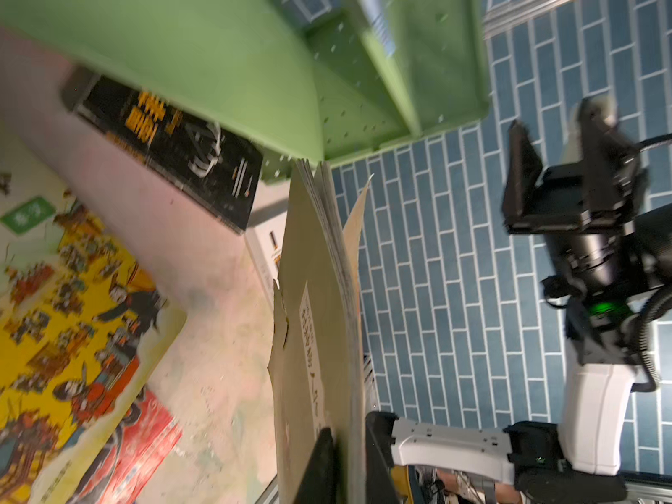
- How much distance separates the camera from the spot at (x=198, y=112) in inches?
- approximately 9.8 inches
- how far away is the spot at (x=95, y=393) from the camera in this shot
Answer in inches.
- approximately 8.7 inches
- Which is further into the scene, the spot at (x=530, y=132) or the spot at (x=418, y=77)?
- the spot at (x=530, y=132)
- distance from camera to the spot at (x=401, y=368) in inches?
- approximately 32.5 inches
- quick q: the spot at (x=46, y=291) farther from cam than the spot at (x=511, y=251)?
- no
- In the actual world, the spot at (x=401, y=368) is how far from the spot at (x=95, y=393) in inches?
- approximately 29.7 inches
- need distance the spot at (x=418, y=77) to the spot at (x=530, y=132)
Answer in inches.
- approximately 16.7 inches
